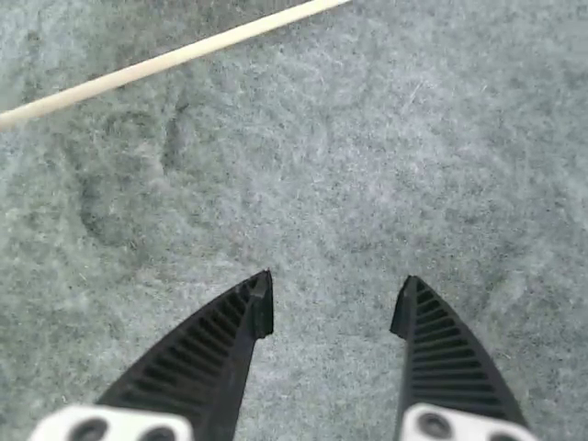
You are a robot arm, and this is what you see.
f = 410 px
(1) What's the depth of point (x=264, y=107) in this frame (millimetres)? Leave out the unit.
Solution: 203
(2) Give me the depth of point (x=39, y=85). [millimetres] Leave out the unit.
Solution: 209
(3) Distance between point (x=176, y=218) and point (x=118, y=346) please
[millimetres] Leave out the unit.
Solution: 65
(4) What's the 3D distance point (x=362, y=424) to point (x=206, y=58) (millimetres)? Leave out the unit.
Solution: 189
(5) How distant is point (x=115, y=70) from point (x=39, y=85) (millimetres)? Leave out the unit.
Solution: 39
